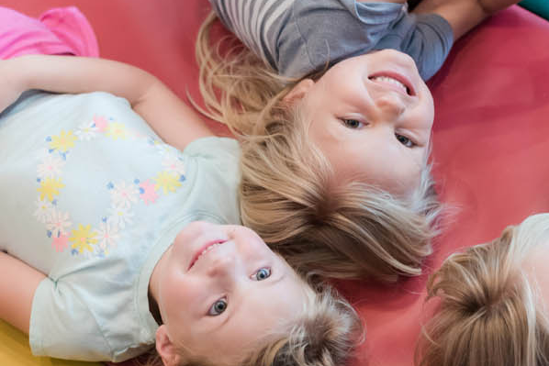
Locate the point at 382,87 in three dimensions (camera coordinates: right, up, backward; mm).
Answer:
(156, 137, -1491)

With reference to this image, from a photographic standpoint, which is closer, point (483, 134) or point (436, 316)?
point (436, 316)

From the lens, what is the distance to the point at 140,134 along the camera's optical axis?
1619 millimetres

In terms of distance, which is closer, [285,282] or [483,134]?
[285,282]

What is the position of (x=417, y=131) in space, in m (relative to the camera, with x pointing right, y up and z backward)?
(0.21, 0.07, -1.50)

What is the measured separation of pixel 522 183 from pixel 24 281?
2.53 feet

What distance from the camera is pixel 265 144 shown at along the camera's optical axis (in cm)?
157

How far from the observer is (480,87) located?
1.71 m

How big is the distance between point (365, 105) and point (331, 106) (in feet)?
0.16

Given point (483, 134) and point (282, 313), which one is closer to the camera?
point (282, 313)

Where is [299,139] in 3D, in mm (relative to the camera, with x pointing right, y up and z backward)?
(37, 62, -1503)

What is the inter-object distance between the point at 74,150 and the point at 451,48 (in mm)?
638

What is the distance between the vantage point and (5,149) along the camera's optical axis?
1609mm

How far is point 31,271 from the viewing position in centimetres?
156

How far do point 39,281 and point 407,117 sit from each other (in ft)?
1.92

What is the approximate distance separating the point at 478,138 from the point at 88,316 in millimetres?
673

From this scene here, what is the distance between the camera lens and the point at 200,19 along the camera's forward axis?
1.85 metres

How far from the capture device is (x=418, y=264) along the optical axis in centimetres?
155

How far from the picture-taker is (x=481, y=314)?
4.32 ft

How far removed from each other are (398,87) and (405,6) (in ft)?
0.58

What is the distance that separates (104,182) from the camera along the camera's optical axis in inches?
61.1
